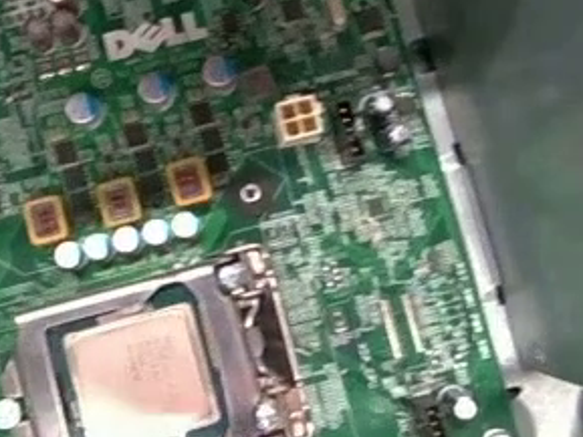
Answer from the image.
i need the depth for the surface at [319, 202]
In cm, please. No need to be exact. Looks like 21 cm.
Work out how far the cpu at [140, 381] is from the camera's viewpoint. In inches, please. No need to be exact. 8 in from the camera.
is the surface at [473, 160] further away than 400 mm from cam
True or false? false
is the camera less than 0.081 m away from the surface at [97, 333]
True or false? false
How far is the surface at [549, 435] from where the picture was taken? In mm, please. The depth is 219 mm.
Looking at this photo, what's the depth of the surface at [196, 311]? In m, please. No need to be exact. Somewhere near 0.20 m.
